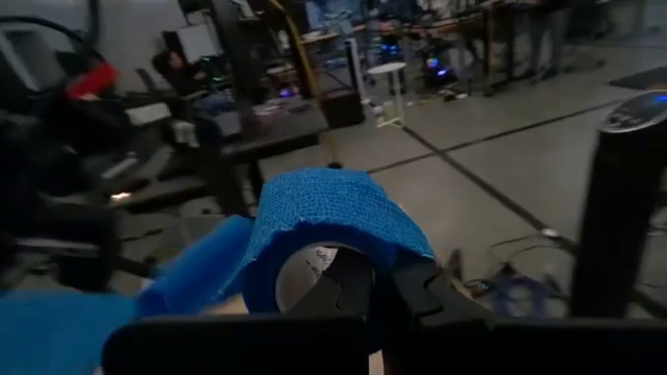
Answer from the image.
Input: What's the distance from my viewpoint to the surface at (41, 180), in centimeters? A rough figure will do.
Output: The depth is 26cm.
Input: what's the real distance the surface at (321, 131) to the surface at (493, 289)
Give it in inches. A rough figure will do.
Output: 44in
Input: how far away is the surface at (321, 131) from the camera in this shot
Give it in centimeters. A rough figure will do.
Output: The depth is 110cm.
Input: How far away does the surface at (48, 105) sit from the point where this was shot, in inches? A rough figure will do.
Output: Estimated at 12in.
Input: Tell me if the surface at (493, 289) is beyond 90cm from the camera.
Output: Yes
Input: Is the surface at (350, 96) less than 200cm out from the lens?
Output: No
